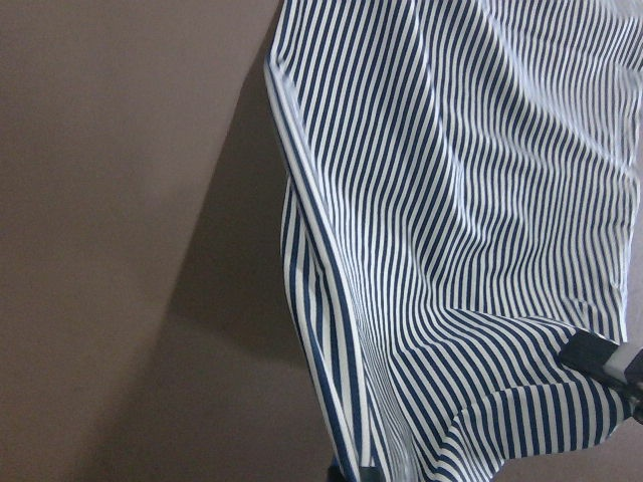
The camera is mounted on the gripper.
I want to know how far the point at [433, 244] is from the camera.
It's about 32.5 centimetres away.

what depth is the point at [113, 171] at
I'd say 26.7 centimetres.

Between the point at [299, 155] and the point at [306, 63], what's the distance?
I get 8.3 centimetres.

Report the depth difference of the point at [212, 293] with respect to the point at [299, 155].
3.9 centimetres farther.

